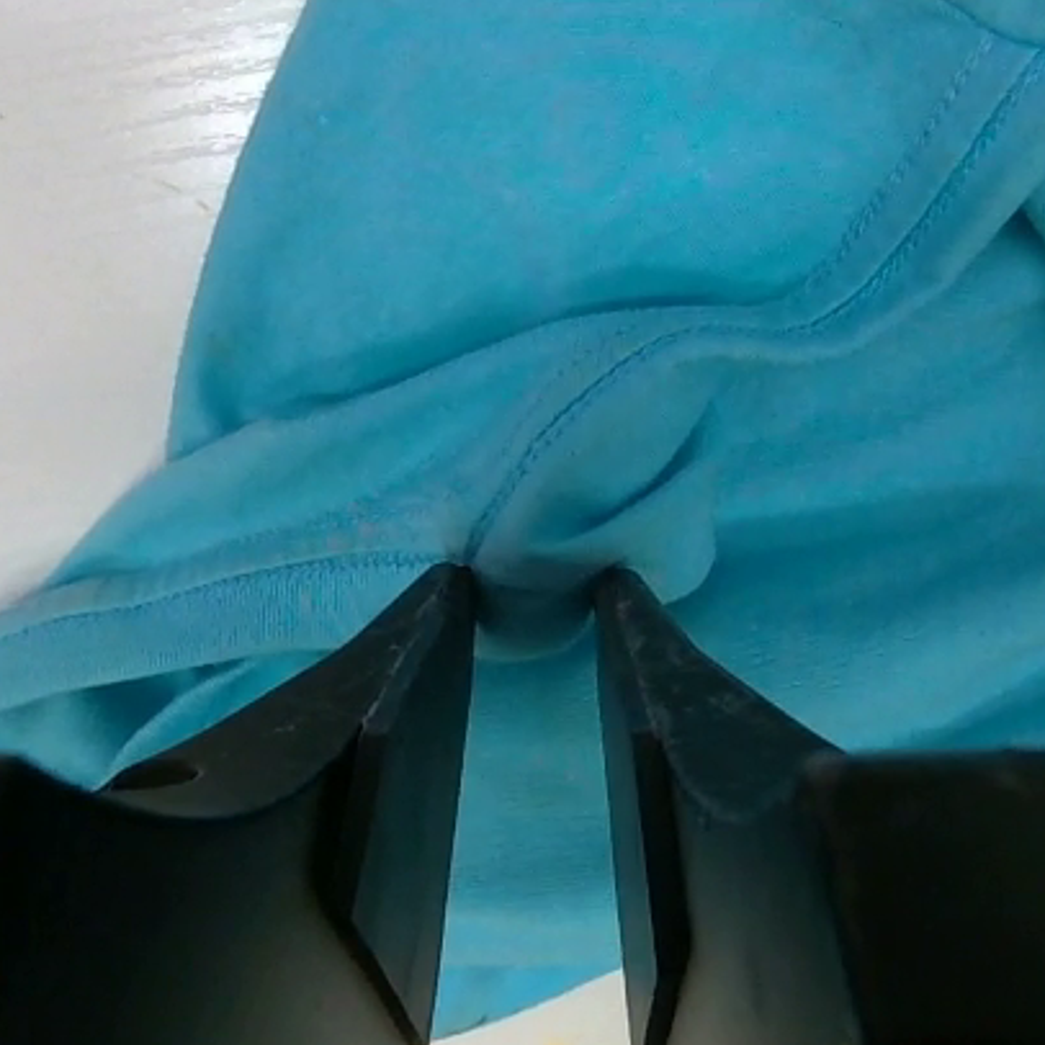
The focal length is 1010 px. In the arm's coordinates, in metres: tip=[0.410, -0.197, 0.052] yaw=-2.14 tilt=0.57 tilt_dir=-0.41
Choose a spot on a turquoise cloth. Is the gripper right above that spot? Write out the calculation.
Turquoise cloth: pixel (858, 240)
Going straight down, the gripper lands at: (539, 561)
Offset right in the picture ≈ 0.047 m
Offset up in the picture ≈ 0.048 m
Picture right, in the arm's axes = (cos(yaw), sin(yaw)) = (cos(-2.14), sin(-2.14)) = (-0.539, -0.842)
Picture up, in the arm's axes = (-sin(yaw), cos(yaw)) = (0.842, -0.539)
Move = offset right × picture right + offset up × picture up = 0.047 × (-0.539, -0.842) + 0.048 × (0.842, -0.539) = (0.015, -0.065) m
Target = tip + move = (0.410, -0.197) + (0.015, -0.065) = (0.425, -0.262) m
Length of the move = √(0.015² + (-0.065)²) = 0.067 m
Lined up (within 0.02 m)? 0.067 ≥ 0.02, so no
